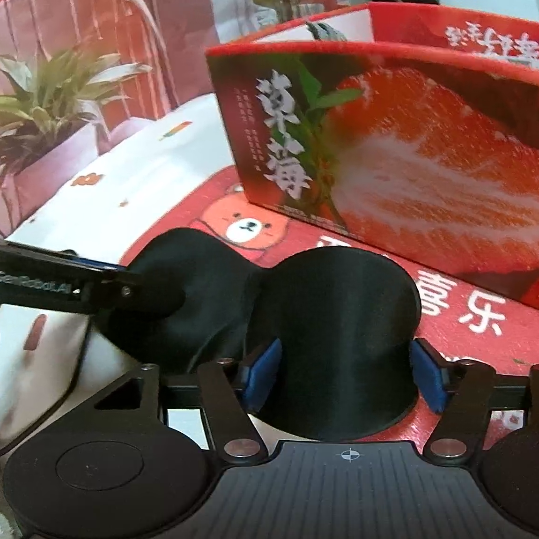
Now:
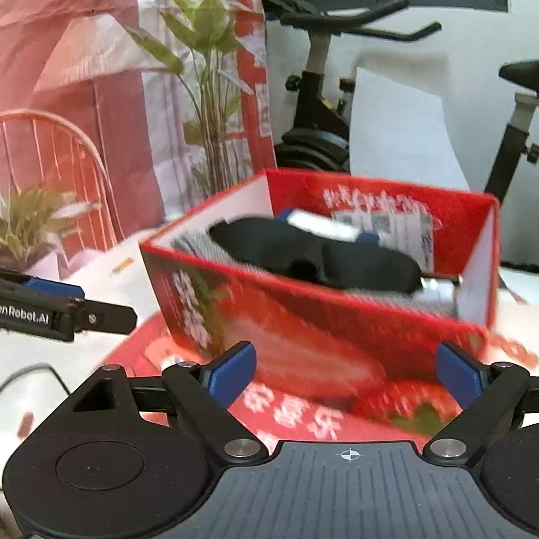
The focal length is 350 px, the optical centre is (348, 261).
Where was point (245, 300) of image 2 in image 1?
[392, 97]
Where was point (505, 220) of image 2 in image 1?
out of view
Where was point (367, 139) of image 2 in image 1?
hidden
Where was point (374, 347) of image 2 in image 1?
out of view
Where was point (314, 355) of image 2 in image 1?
[499, 194]
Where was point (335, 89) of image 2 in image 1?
out of view
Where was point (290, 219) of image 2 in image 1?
hidden
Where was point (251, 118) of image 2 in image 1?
out of view
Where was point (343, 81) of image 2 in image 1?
out of view
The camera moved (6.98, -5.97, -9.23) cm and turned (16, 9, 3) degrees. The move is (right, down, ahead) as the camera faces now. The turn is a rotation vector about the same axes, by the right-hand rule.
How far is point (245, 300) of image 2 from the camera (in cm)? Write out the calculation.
Same point in image 1: (392, 97)
Lens distortion: too large to triangulate
Depth ≈ 25.4 cm
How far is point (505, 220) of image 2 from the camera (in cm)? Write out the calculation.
Same point in image 1: out of view, so can't triangulate
Depth ≈ 115.8 cm
